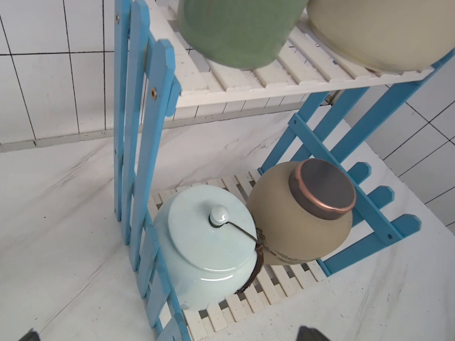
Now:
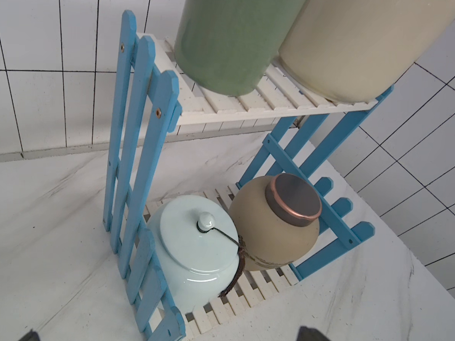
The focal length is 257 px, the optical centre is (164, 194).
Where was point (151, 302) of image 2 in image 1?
[158, 302]
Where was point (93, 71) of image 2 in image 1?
[101, 51]
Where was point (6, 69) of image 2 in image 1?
[11, 53]
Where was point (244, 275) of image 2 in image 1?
[264, 270]
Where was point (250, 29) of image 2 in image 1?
out of view
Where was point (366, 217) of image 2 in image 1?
[409, 205]
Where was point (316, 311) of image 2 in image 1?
[346, 310]
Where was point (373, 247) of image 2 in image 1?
[415, 240]
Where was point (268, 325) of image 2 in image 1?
[290, 323]
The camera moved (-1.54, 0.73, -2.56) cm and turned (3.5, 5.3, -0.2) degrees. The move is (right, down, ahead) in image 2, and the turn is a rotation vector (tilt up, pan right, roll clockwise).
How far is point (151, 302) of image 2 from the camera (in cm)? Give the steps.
Match in image 1: (158, 302)
Lens distortion: small, but non-square pixels can throw off triangulation
Depth ≈ 26.5 cm
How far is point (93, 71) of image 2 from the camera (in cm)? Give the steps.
Match in image 1: (101, 51)
Lens distortion: small, but non-square pixels can throw off triangulation
Depth ≈ 42.2 cm
